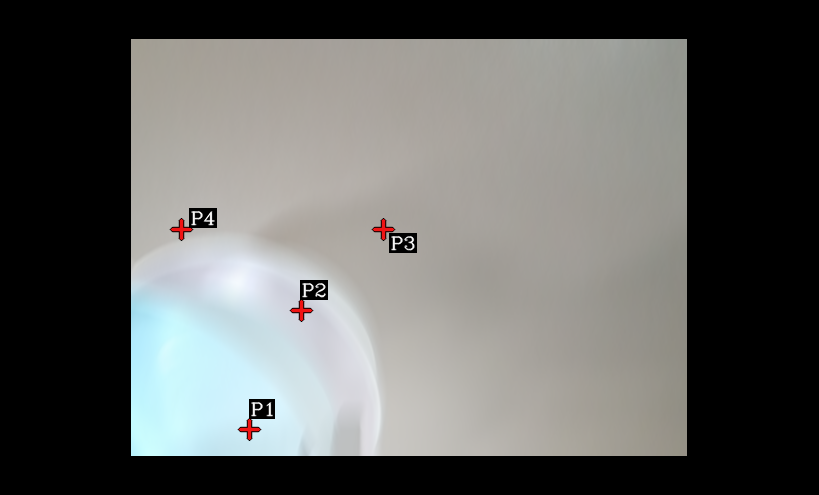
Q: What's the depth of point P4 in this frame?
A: 21.6 centimeters.
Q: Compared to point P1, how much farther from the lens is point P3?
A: 3.1 centimeters.
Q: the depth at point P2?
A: 20.9 centimeters.
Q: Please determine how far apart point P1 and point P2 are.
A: 5.5 centimeters.
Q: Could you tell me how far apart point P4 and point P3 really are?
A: 9.6 centimeters.
